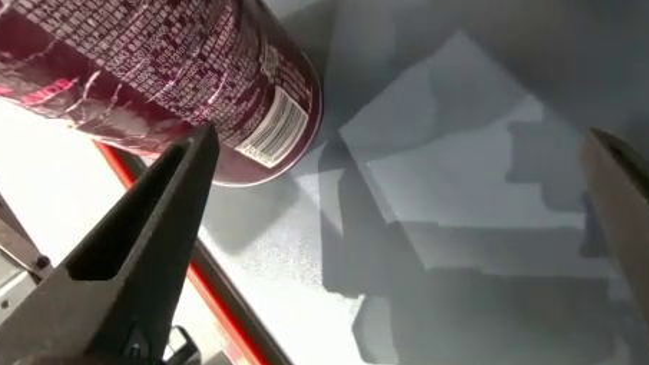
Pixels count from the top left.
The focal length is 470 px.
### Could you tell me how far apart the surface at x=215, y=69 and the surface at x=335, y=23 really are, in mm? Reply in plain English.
Roughly 101 millimetres in a straight line.

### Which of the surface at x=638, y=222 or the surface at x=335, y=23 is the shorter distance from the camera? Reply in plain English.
The surface at x=638, y=222.

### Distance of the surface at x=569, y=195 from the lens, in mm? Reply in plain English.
Its depth is about 171 millimetres.

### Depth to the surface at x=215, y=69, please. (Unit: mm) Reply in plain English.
I'd say 121 millimetres.

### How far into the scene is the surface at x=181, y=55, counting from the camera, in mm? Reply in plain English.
Maybe 109 millimetres.

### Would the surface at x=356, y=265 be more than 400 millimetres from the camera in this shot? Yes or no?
no

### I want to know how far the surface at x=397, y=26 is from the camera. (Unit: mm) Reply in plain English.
It's about 199 millimetres away.

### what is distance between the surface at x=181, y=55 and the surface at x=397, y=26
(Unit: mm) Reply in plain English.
~118 millimetres

